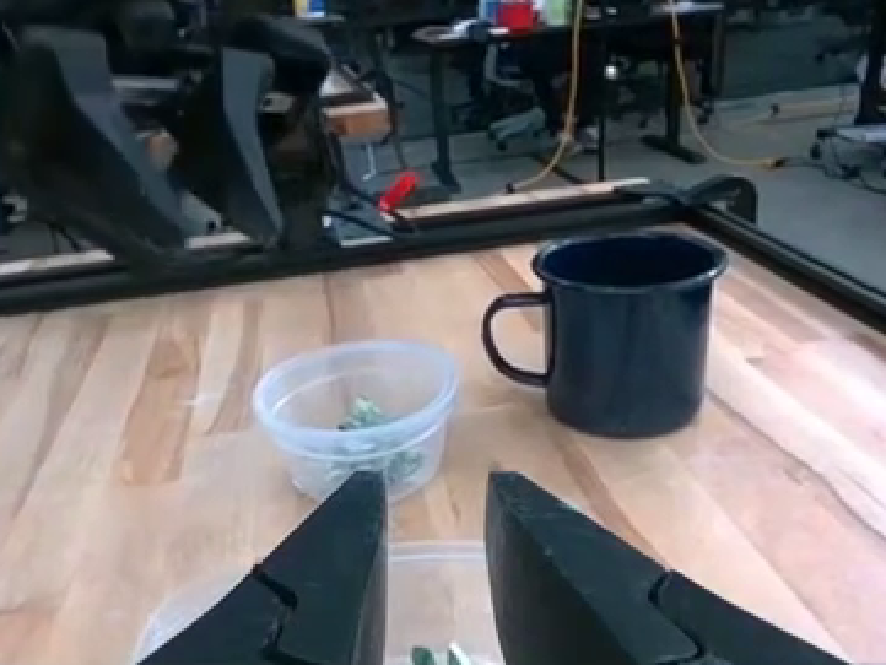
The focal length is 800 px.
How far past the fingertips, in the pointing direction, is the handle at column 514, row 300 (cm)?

About 34.8 cm.

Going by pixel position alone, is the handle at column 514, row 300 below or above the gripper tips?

Above.

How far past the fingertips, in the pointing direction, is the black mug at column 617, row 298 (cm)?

About 29.3 cm.

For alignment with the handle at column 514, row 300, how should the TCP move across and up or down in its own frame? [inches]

Right by 2.6 in, down by 2.4 in.

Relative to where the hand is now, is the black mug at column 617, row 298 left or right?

Right.

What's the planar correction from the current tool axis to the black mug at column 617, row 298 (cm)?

Right by 10.9 cm, down by 4.5 cm.

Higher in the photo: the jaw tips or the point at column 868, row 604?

The jaw tips.

